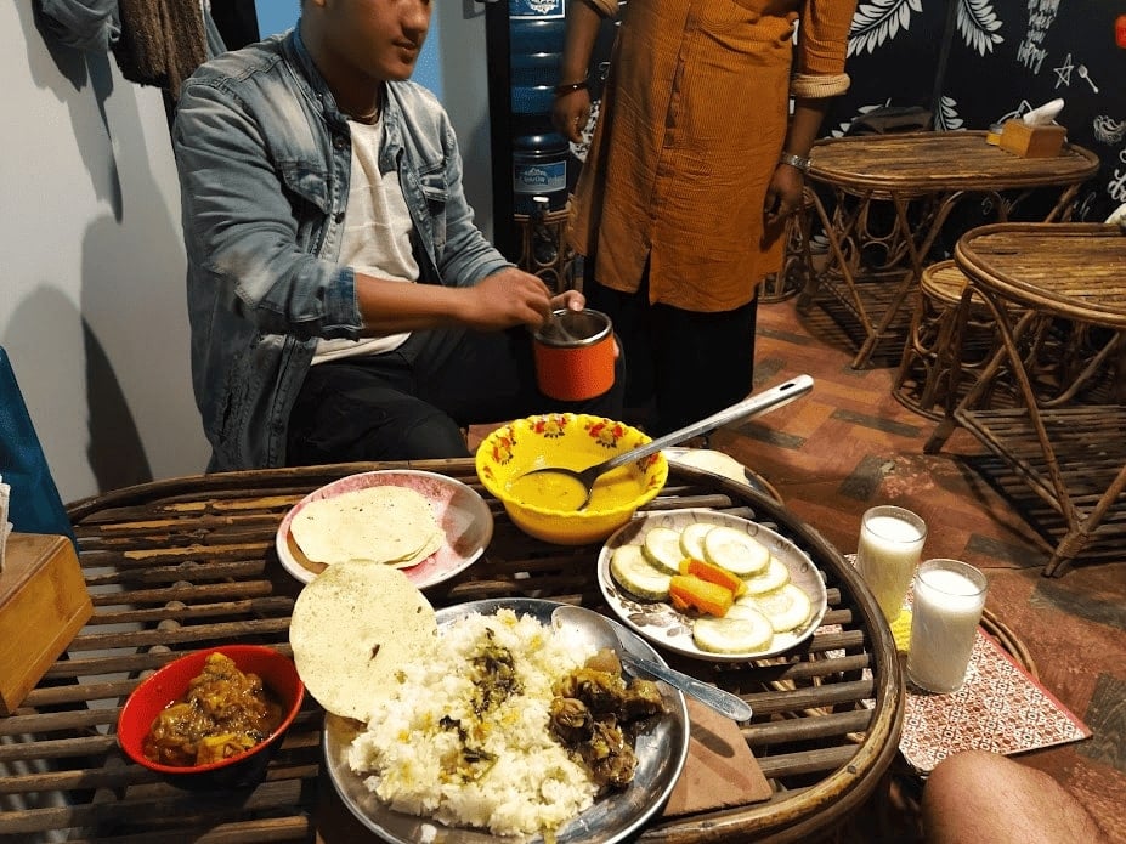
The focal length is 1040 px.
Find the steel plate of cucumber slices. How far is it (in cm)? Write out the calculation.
Location: (712, 585)
Endpoints: (598, 561), (824, 610)
Size in pixels = √((824 − 598)² + (610 − 561)²) = 231 px
Physical size ≈ 19.7 cm
Distance = focal length × physical size / size in pixels = 1040 × 19.7 / 231 = 88.7 cm
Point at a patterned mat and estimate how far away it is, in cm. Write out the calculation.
Location: (979, 707)
Endpoints: (906, 687), (1088, 734)
Size in pixels = √((1088 − 906)² + (734 − 687)²) = 188 px
Physical size ≈ 20.7 cm
Distance = focal length × physical size / size in pixels = 1040 × 20.7 / 188 = 114.5 cm
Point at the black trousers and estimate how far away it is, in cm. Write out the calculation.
Location: (424, 397)
Endpoints: (290, 422), (621, 363)
Size in pixels = √((621 − 290)² + (422 − 363)²) = 336 px
Physical size ≈ 43.2 cm
Distance = focal length × physical size / size in pixels = 1040 × 43.2 / 336 = 133.7 cm
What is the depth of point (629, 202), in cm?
170.0
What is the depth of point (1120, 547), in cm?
172.7
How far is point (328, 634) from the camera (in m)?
0.787
